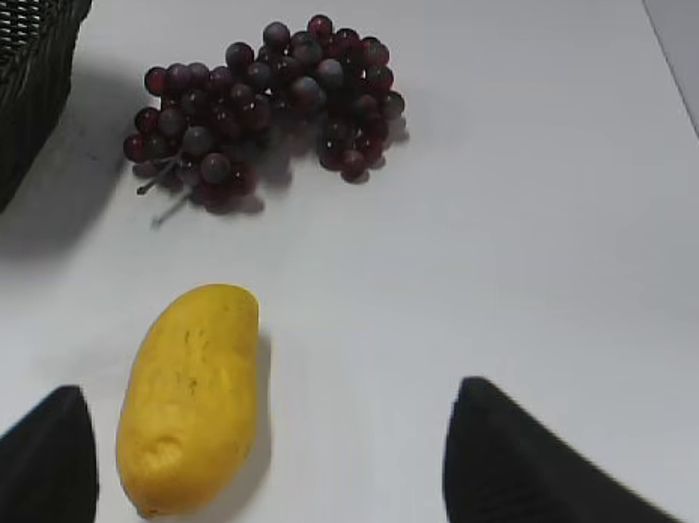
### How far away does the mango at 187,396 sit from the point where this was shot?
32.5 centimeters

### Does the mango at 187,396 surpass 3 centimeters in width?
yep

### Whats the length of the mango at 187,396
10.8 centimeters

